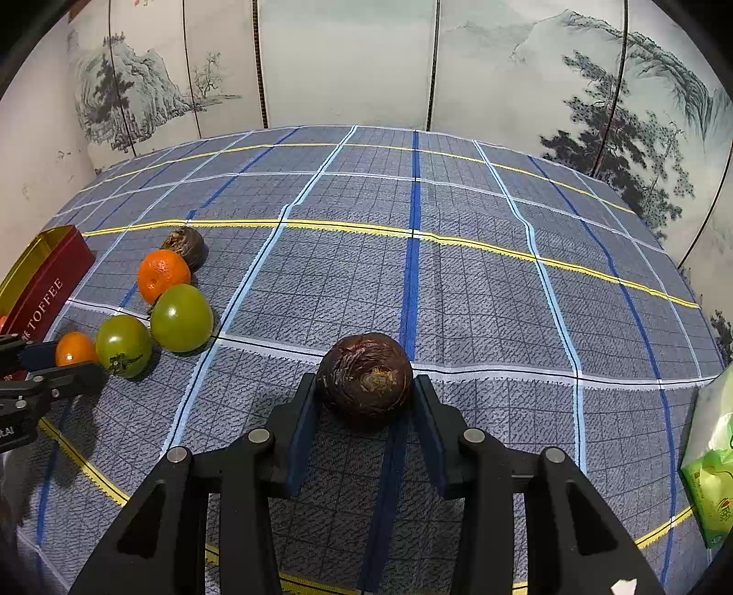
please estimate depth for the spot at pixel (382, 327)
14.8cm
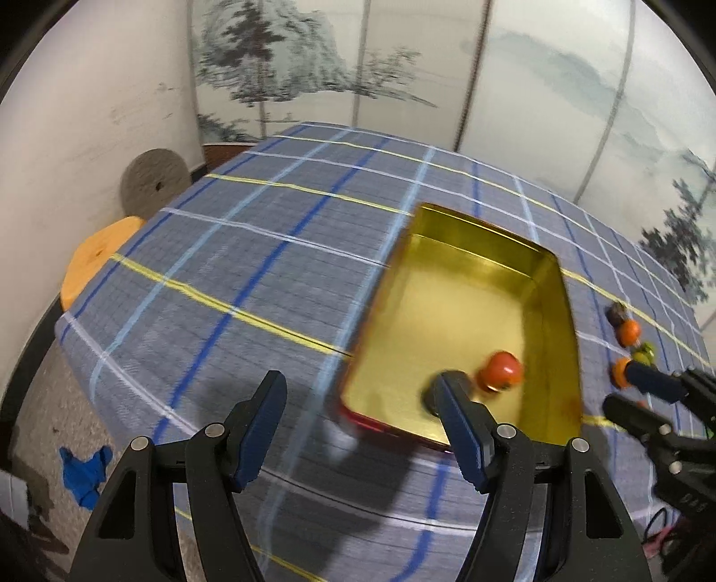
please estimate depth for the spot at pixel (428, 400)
19.3cm
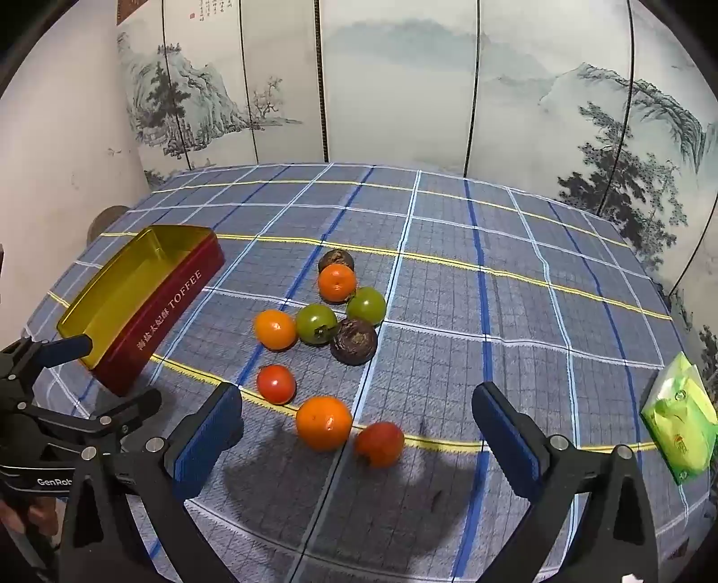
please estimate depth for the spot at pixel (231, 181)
56.2cm
